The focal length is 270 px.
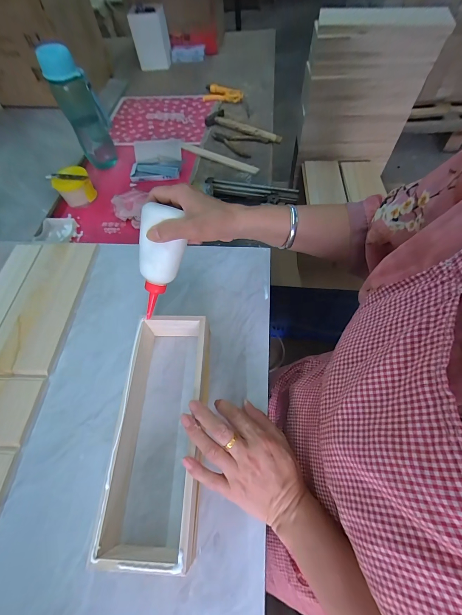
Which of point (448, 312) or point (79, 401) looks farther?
point (79, 401)

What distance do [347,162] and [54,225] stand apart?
84.1 centimetres

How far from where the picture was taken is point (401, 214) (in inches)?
10.86

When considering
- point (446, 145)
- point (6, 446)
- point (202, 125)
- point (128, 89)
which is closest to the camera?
point (6, 446)

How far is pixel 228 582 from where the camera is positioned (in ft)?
0.968

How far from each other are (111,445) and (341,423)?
31.5cm

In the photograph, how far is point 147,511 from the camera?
0.330 m

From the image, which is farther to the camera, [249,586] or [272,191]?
[272,191]

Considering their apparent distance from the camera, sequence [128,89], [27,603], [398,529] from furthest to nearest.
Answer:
[128,89]
[27,603]
[398,529]

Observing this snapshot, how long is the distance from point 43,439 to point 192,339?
247 mm

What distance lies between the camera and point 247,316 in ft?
1.490

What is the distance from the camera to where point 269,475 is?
0.982ft

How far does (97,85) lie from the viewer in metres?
0.916

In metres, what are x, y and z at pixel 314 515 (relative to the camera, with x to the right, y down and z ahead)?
(0.089, 0.221, 0.284)

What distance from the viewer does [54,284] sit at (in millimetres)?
500

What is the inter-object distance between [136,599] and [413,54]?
110.4 cm

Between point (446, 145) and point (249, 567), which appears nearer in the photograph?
point (249, 567)

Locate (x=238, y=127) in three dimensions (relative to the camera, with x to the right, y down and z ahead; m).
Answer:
(0.021, -0.517, 0.768)

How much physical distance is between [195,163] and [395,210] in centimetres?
57.4

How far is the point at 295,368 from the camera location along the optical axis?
0.473m

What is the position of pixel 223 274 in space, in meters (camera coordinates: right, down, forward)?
(-0.015, -0.063, 0.503)

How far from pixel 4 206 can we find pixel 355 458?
0.855m

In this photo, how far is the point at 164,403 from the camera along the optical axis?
38.8cm
